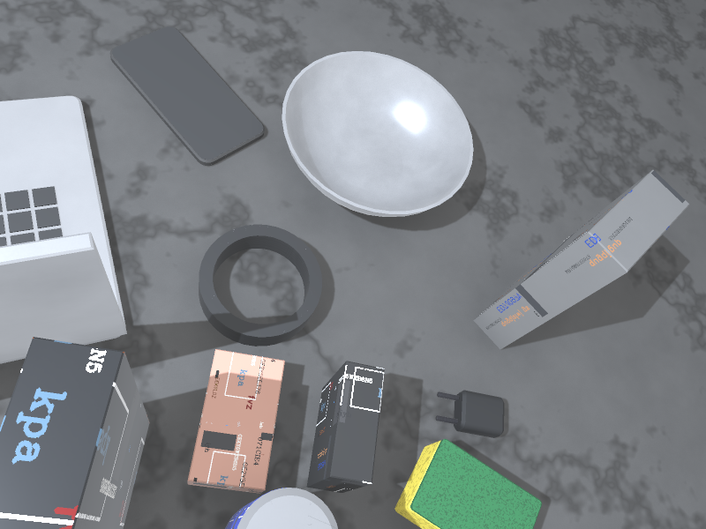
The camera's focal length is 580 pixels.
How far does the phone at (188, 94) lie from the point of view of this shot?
53.3 cm.
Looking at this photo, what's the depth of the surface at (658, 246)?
61.0 cm.
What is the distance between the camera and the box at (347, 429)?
36.7 cm.
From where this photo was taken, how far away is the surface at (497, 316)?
48.8 cm.
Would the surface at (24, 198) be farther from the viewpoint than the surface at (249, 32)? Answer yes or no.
No.
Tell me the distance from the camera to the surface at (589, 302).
55.7 cm.
